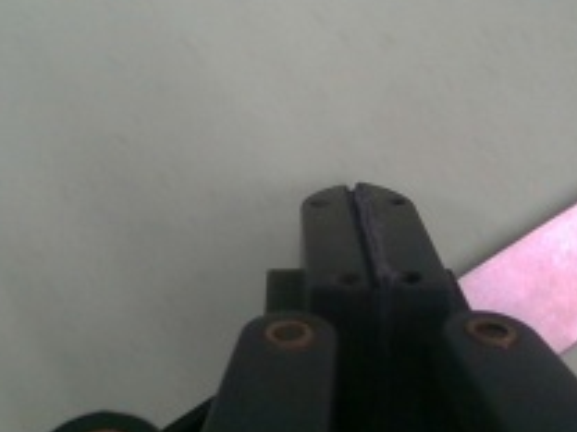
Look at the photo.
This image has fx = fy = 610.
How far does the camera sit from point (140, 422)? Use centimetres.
6 centimetres.
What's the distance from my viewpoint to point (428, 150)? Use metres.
0.11 metres.
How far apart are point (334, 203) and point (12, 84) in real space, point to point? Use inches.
3 inches.
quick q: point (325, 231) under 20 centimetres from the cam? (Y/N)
Y.
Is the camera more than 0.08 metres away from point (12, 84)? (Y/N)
Y.
